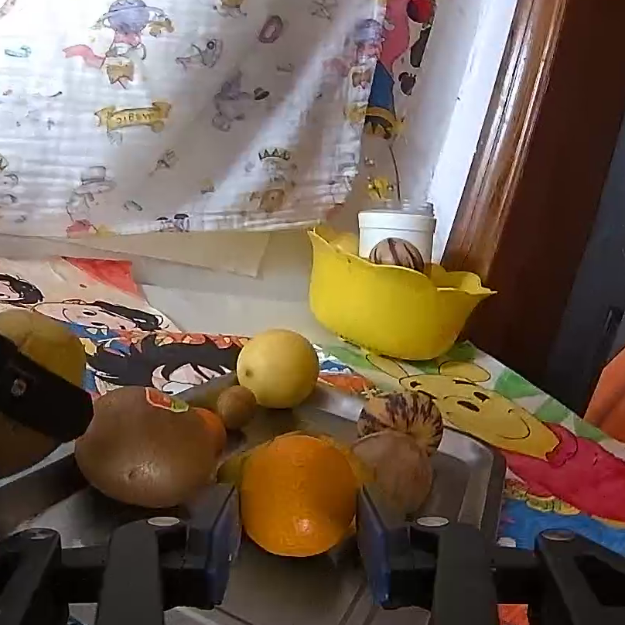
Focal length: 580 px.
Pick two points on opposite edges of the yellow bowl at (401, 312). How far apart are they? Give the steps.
Actual size ≈ 17.0 cm
Opposite edges: (311, 277), (463, 325)
Apparent size = √((463 − 311)² + (325 − 277)²) = 159 px
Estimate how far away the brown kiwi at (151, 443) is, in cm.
25.9
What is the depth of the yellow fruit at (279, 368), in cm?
40.1
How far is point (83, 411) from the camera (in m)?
0.175
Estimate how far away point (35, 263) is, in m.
0.539
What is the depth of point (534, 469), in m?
0.419
